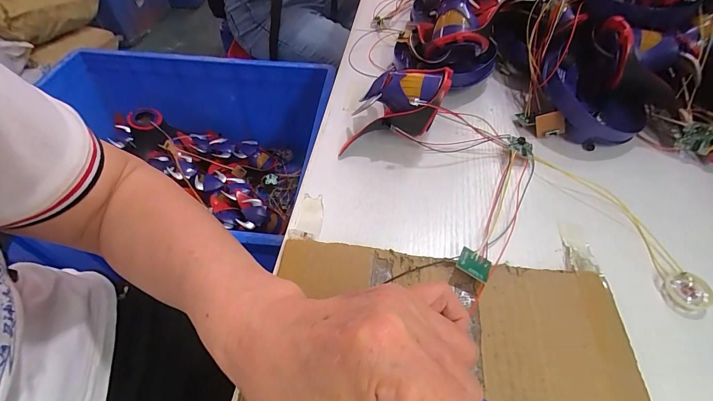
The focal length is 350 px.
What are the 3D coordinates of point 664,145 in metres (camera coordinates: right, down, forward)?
(0.290, -0.051, 0.329)

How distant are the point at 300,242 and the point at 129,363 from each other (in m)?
0.232

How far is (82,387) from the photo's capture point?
25.5 cm

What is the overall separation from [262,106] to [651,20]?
656 mm

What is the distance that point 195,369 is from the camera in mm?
361

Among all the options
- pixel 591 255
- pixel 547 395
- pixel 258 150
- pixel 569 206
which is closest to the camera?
pixel 547 395

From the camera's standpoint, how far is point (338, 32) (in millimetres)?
844

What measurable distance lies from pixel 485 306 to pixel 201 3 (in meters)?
2.416

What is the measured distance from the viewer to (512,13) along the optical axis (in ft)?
1.315

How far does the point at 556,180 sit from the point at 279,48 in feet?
2.345

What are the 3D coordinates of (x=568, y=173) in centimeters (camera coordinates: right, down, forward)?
(18.6, -2.3, 30.7)

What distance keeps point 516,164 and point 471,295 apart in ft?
0.465

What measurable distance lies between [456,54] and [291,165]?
530 mm

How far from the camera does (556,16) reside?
0.362 metres

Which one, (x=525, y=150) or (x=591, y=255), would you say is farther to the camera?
(x=525, y=150)

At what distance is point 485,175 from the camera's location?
1.010ft

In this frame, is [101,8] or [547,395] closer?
[547,395]

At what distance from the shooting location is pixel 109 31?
5.510 ft

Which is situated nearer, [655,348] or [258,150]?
[655,348]

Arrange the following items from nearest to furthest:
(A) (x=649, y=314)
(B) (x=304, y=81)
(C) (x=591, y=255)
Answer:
(A) (x=649, y=314)
(C) (x=591, y=255)
(B) (x=304, y=81)

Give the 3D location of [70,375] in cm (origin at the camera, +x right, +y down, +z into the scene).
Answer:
(-20.9, 12.8, 25.5)

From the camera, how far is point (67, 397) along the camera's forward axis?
0.245 meters

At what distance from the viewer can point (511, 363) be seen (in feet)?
0.680
